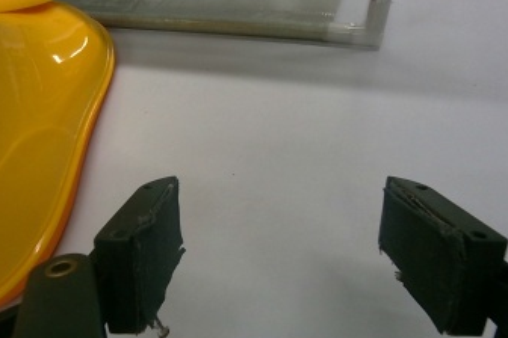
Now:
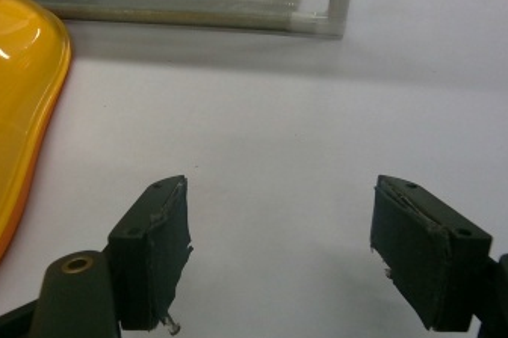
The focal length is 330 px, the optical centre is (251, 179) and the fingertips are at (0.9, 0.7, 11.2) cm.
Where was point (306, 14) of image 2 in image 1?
[342, 25]
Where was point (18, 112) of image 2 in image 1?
[69, 117]
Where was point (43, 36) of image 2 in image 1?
[90, 44]
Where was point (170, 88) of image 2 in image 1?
[207, 96]
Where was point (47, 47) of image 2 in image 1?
[94, 54]
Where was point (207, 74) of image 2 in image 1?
[244, 83]
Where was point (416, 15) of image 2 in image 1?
[456, 26]
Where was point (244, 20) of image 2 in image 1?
[281, 30]
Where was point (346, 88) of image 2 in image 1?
[382, 99]
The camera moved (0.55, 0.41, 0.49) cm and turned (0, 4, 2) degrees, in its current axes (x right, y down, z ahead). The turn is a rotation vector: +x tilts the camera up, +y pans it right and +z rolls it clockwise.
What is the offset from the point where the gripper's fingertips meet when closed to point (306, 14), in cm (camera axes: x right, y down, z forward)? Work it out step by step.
Same point in image 1: (342, 25)
Lens distortion: small
Without the rotation = (342, 25) rotated by (0, -4, -2) degrees = (312, 25)
Shift in y = 25 − 14 = 11 px
Pixels from centre = 25 − 179 = -154 px
Depth = (focal length × move down − pixels from centre × move ahead) ÷ shift = (330 × 0.41 − (-154) × 0.49) ÷ 11 = (135.3 − (-75.46)) ÷ 11 = 210.76 ÷ 11 = 19.2 cm
Right of the camera = (x − centre x) × depth ÷ focal length = (306 − 251) × 19.2 ÷ 330 = 3.2 cm
Down from the camera = (y − centre y) × depth ÷ focal length = (14 − 179) × 19.2 ÷ 330 = -9.6 cm
Offset = (right, down, depth) − fingertips = (3.2, -9.6, 19.2) − (0.9, 0.7, 11.2) = (2.3, -10.3, 8.0) cm
Would closing now pinch that exact spot? no
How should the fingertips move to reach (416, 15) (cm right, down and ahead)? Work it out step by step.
Same point in image 1: (456, 26)
Lens distortion: small, but the point shifts too little to triangulate reliably
Estimated depth ≈ 20.9 cm
Right of the camera = (x − centre x) × depth ÷ focal length = (416 − 251) × 20.9 ÷ 330 = 10.4 cm
Down from the camera = (y − centre y) × depth ÷ focal length = (15 − 179) × 20.9 ÷ 330 = -10.4 cm
Offset = (right, down, depth) − fingertips = (10.4, -10.4, 20.9) − (0.9, 0.7, 11.2) = (9.5, -11.1, 9.7) cm
Would closing now pinch that exact spot? no
